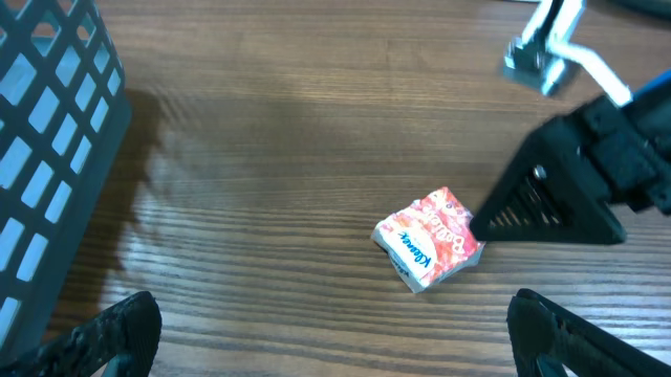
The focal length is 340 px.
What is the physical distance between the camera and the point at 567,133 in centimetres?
16.5

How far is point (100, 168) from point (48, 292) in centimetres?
10.0

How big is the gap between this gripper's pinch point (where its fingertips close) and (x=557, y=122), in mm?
148

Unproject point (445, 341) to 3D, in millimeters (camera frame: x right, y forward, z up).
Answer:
(75, 236, -106)

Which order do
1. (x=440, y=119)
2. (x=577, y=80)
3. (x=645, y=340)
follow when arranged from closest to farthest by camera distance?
(x=645, y=340) < (x=440, y=119) < (x=577, y=80)

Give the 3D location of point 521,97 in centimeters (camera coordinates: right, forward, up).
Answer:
(19.5, 35.6, 9.7)

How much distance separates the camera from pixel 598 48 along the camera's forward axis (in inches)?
15.92

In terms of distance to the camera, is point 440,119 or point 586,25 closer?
point 440,119

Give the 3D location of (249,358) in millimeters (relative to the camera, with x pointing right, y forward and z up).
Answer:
(-58, 224, -112)

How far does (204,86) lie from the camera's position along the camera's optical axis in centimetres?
34.3

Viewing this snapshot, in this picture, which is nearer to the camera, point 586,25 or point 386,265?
point 386,265

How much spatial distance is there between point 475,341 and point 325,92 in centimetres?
25.7

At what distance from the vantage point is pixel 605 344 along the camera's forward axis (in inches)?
2.59

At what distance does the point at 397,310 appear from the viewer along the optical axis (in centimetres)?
24.4

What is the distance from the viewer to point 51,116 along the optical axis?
21.0 centimetres

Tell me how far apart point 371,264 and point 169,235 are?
0.158m

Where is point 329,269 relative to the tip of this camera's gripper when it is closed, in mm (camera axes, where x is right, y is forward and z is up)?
(-4, 161, -27)

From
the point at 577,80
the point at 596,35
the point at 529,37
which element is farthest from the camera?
the point at 596,35

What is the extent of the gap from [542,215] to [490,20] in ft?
1.098

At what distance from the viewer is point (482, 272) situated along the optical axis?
261mm

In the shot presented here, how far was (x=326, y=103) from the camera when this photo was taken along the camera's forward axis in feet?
1.112

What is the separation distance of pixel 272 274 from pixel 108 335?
183 millimetres

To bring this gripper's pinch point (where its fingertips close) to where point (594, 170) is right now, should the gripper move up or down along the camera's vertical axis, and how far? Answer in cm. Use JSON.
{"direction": "up", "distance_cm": 4.3}

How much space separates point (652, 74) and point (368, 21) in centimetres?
33.2

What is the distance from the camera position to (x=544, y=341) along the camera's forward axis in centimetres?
7.7

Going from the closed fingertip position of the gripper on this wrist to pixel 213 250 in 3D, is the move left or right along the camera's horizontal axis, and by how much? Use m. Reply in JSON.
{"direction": "left", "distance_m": 0.093}

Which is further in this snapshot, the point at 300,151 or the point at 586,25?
the point at 586,25
